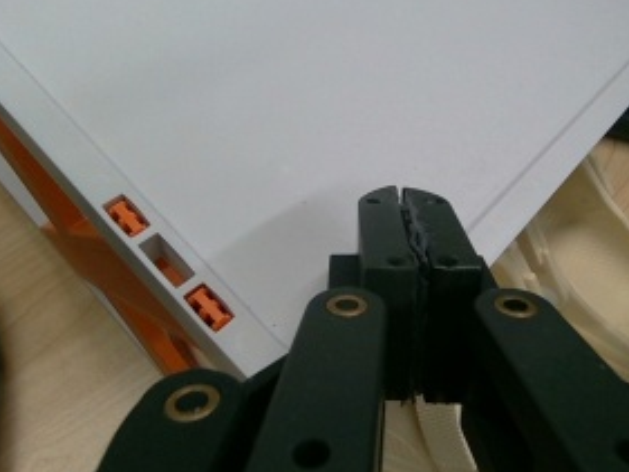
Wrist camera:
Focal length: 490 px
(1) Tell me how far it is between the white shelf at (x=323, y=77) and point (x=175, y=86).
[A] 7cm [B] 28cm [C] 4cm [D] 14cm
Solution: [C]
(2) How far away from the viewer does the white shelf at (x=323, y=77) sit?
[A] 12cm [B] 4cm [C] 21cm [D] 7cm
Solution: [A]
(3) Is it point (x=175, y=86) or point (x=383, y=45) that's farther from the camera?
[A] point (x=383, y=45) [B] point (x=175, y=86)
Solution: [A]
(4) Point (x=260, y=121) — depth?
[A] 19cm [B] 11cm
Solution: [B]
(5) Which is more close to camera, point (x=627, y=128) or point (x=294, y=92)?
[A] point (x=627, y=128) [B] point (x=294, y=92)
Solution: [B]
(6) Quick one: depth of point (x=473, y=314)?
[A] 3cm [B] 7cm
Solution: [B]
